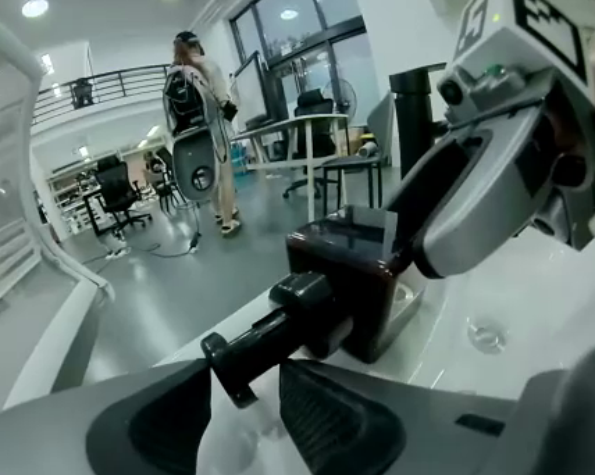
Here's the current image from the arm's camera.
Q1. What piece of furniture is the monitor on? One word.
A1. Desk

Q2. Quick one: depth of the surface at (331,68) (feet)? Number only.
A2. 12.2

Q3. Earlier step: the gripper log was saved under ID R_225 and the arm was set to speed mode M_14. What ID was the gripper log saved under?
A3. The gripper log was saved under ID R_225.

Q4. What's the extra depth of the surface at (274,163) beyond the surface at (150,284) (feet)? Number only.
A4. 2.9

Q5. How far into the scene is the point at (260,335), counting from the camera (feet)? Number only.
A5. 0.3

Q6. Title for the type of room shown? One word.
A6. Workspace

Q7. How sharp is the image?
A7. The image is somewhat soft and grainy, with wide-angle distortion.

